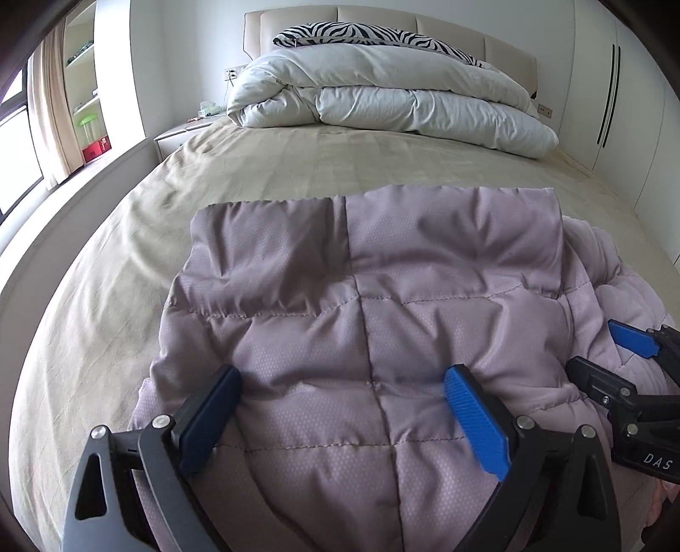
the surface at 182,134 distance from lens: 39.6 inches
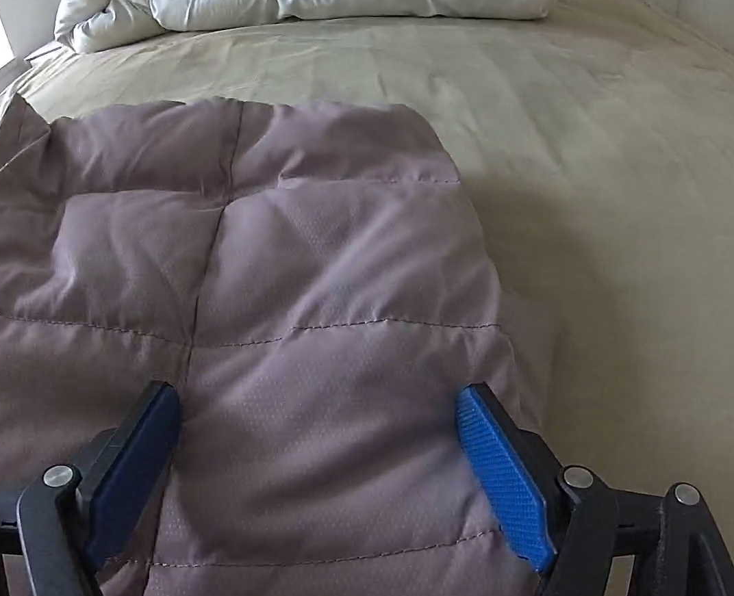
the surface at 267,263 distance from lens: 5.4 inches
